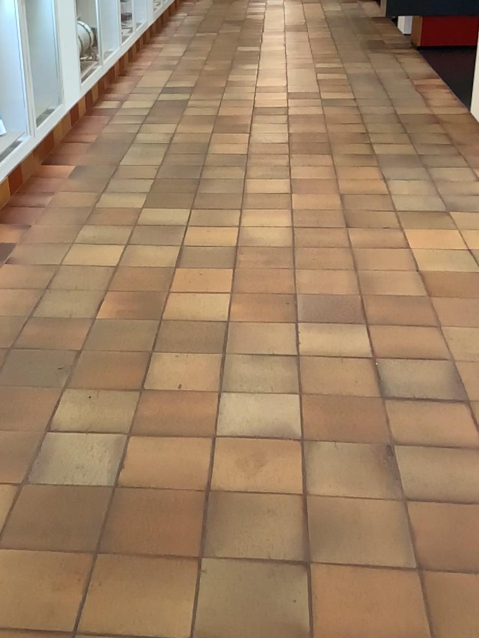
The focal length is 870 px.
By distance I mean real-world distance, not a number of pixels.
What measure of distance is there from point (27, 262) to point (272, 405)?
4.93 ft

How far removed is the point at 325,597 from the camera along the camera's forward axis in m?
2.02

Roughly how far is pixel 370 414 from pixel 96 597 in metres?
1.05

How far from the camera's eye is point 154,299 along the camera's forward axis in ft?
11.2

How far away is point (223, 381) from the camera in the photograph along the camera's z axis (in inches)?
113

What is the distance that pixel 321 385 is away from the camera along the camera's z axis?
2.85m

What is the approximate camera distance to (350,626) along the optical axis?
1954mm

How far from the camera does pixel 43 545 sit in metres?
2.16

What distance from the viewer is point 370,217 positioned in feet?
13.8

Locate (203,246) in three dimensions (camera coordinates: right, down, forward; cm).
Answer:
(-16, -33, 390)

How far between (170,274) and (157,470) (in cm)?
133

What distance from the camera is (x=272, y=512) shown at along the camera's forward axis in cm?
229

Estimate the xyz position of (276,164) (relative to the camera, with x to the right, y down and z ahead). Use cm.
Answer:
(21, -88, 494)

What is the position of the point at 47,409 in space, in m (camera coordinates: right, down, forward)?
(-0.59, 0.28, 2.70)

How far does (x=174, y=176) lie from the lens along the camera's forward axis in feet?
15.6
